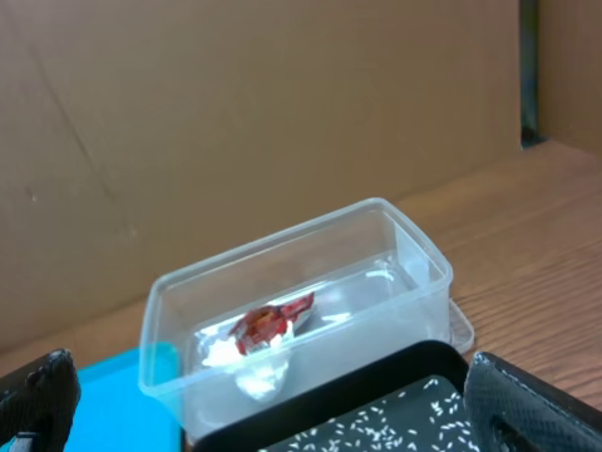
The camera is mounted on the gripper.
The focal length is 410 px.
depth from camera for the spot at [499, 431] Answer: 3.4in
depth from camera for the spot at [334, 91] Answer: 23.9in
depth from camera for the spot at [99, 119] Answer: 21.3in
